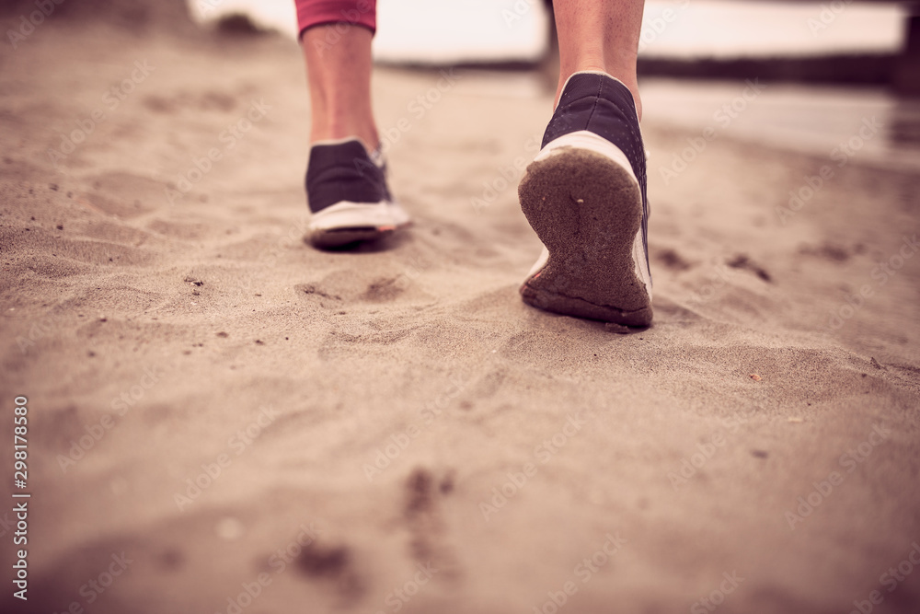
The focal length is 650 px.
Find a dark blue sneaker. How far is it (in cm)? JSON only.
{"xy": [590, 206], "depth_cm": 44.7}
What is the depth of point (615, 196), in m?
0.436
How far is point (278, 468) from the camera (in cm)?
35.9
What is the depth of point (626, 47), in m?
0.493
